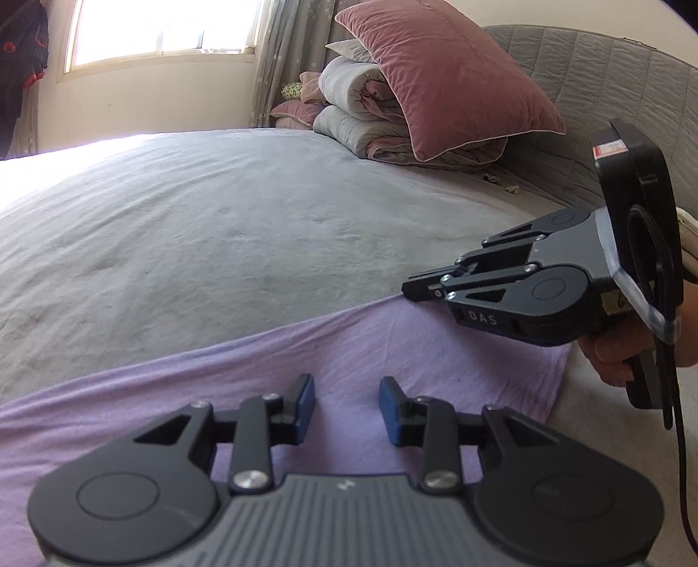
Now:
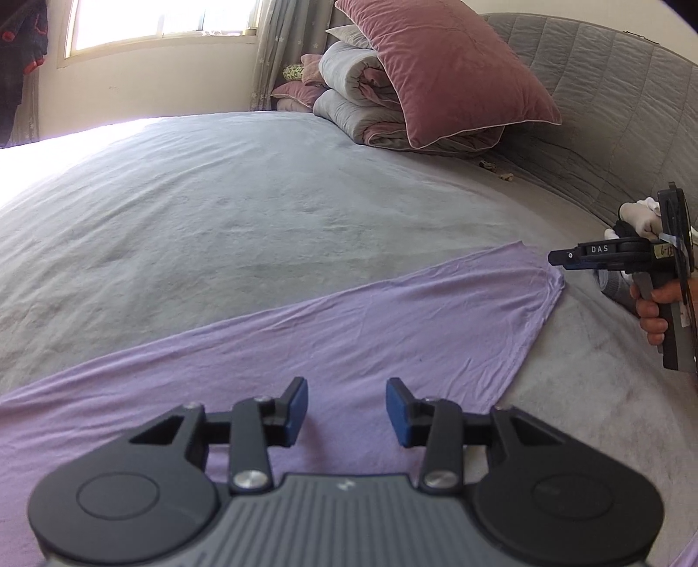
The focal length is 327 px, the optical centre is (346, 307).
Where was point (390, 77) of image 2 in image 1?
[393, 89]
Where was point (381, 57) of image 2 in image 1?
[383, 69]
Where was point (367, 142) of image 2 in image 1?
[370, 156]
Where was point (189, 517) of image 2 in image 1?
on the gripper
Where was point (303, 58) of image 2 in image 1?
[302, 76]
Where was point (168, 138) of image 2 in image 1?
[167, 152]
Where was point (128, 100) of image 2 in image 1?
[126, 118]
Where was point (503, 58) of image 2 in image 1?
[506, 68]
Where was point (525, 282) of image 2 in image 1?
hidden
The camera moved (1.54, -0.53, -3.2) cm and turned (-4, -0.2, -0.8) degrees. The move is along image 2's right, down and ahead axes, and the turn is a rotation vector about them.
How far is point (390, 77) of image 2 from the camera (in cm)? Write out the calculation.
Match in image 1: (393, 89)
Lens distortion: too large to triangulate
Depth by eye ~ 64.0 cm
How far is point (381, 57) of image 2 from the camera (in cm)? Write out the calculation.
Match in image 1: (383, 69)
Lens distortion: too large to triangulate
Depth by eye ~ 63.6 cm
